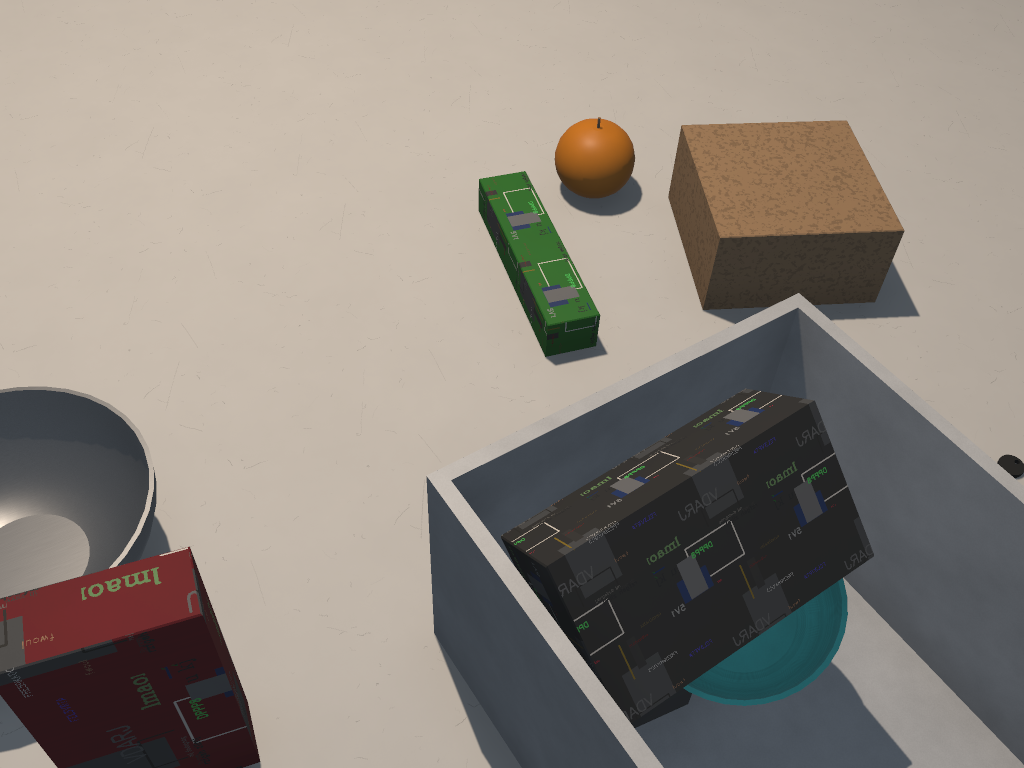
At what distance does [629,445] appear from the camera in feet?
2.019

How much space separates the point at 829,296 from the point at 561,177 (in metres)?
0.256

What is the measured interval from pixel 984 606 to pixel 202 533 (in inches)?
19.33

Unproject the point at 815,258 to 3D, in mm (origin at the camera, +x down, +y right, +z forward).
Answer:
(-100, 242, 825)

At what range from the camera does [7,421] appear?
697mm

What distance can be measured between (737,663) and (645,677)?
0.122m

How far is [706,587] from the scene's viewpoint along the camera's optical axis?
512 millimetres

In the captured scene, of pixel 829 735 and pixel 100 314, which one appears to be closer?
pixel 829 735

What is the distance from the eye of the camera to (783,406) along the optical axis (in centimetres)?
53.4

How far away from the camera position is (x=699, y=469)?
1.662 ft

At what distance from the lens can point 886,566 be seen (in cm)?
64.7

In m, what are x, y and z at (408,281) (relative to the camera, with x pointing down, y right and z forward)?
(-0.086, -0.087, 0.869)

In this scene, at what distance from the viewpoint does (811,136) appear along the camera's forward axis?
0.889 meters

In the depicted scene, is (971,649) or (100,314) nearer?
(971,649)

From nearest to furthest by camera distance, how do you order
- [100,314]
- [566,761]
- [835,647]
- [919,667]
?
[566,761] < [835,647] < [919,667] < [100,314]

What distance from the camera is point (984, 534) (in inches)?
22.16

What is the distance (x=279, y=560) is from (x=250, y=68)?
0.597m

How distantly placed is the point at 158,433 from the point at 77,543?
10.2 cm

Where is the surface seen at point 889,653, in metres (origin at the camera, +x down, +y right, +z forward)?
(0.171, 0.239, 0.655)

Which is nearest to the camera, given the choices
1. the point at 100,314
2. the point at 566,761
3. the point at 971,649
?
the point at 566,761

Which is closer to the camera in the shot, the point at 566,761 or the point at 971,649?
the point at 566,761

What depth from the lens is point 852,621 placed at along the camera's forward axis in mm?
669

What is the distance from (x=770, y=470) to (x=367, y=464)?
0.324m
